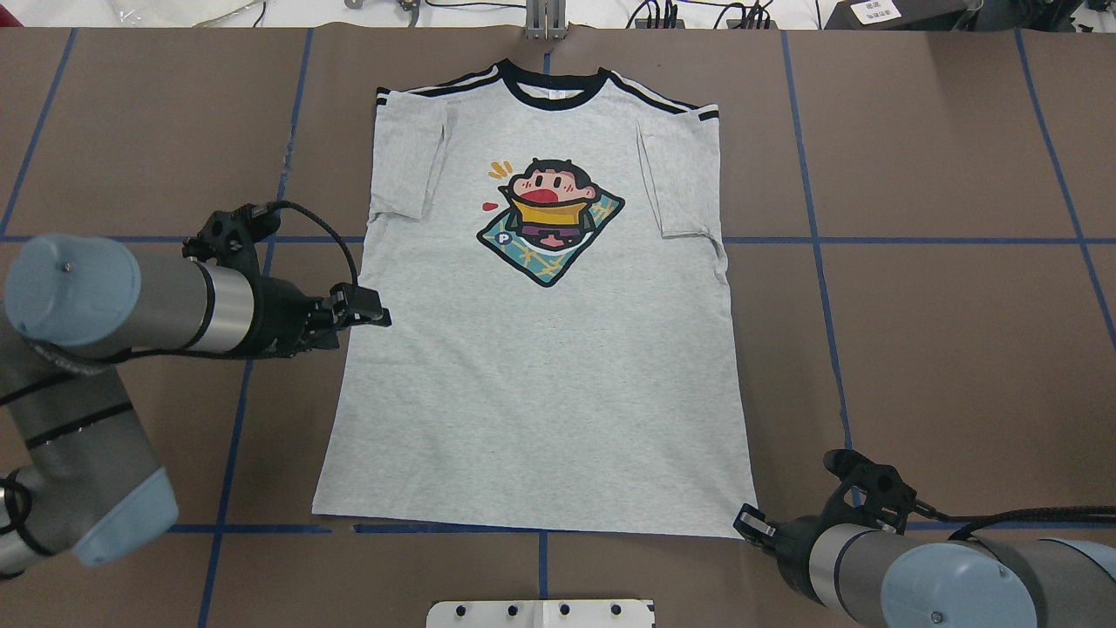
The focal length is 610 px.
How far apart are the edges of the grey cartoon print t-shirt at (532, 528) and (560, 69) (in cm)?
71.0
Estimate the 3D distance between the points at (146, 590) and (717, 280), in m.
0.82
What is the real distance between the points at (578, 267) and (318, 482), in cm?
44.6
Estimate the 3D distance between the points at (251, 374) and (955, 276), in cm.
100.3
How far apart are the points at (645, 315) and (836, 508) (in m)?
0.38
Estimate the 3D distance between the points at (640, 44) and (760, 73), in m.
0.21
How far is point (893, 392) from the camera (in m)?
0.82
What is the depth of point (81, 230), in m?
0.90
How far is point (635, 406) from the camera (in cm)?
81.2
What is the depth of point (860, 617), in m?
0.46
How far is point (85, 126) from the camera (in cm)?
96.0
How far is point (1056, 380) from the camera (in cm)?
83.0
